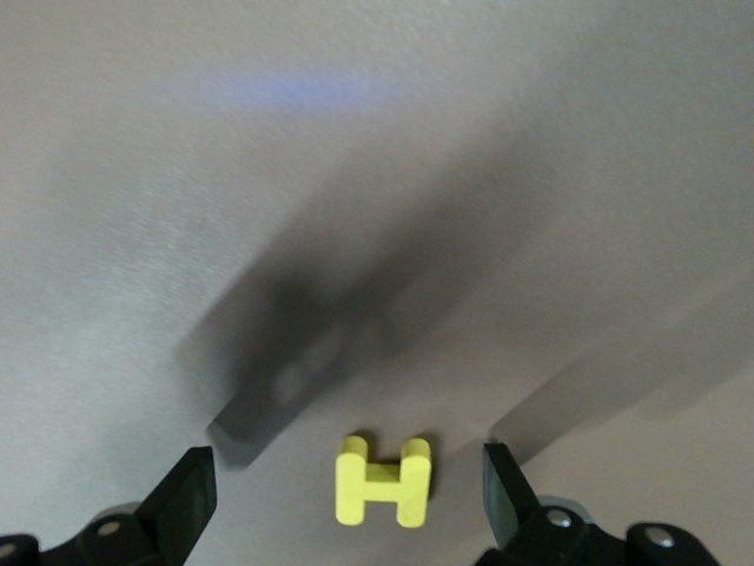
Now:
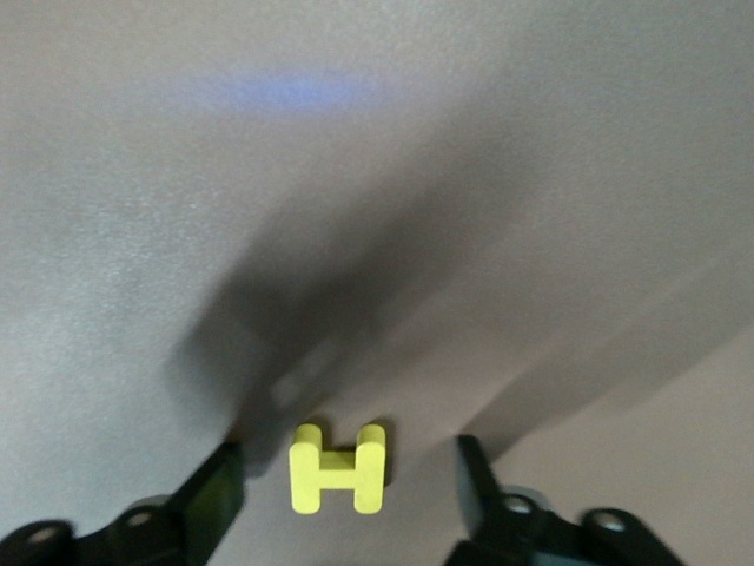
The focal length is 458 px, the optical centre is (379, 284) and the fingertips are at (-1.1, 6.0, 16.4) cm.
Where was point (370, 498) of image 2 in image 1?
[413, 511]
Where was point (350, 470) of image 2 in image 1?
[394, 482]
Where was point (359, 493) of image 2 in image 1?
[403, 506]
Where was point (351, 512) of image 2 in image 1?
[394, 525]
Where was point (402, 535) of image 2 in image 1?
[443, 551]
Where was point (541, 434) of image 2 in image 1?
[578, 442]
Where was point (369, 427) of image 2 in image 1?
[414, 440]
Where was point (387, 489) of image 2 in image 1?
[430, 504]
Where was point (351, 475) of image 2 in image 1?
[395, 488]
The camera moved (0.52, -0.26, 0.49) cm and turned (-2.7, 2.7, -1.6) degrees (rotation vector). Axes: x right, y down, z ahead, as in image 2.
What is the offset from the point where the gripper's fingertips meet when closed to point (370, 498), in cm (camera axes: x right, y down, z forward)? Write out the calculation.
Same point in image 1: (413, 511)
Lens distortion: small
With the camera's turn undone = (413, 511) rotated by (2.7, -2.7, 1.6) degrees = (385, 485)
Disparity in x = 385 - 370 = 15 px
Pixels from centre = 385 - 379 = 6 px
Depth = (focal length * move right - pixels from centre * move ahead) / disparity = (458 * 0.52 - 6 * 0.49) / 15 = (238.16 - 2.94) / 15 = 235.22 / 15 = 15.7 cm
Right of the camera = (x - centre x) * depth / focal length = (370 - 379) * 15.7 / 458 = -0.3 cm
Down from the camera = (y - centre y) * depth / focal length = (498 - 284) * 15.7 / 458 = 7.3 cm
From the fingertips = (right, down, depth) - fingertips = (-0.3, 7.3, 15.7) - (-1.1, 6.0, 16.4) = (0.8, 1.3, -0.7) cm
Is that point where the fingertips would close? maybe
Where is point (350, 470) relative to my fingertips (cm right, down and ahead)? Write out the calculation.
Same point in image 1: (394, 482)
Lens distortion: small
With the camera's turn undone = (394, 482) rotated by (2.7, -2.7, 1.6) degrees = (367, 457)
Disparity in x = 367 - 350 = 17 px
Pixels from centre = 367 - 379 = -12 px
Depth = (focal length * move right - pixels from centre * move ahead) / disparity = (458 * 0.52 - (-12) * 0.49) / 17 = (238.16 - (-5.88)) / 17 = 244.04 / 17 = 14.4 cm
Right of the camera = (x - centre x) * depth / focal length = (350 - 379) * 14.4 / 458 = -0.9 cm
Down from the camera = (y - centre y) * depth / focal length = (470 - 284) * 14.4 / 458 = 5.8 cm
From the fingertips = (right, down, depth) - fingertips = (-0.9, 5.8, 14.4) - (-1.1, 6.0, 16.4) = (0.2, -0.2, -2.0) cm
Is that point where the fingertips would close? yes
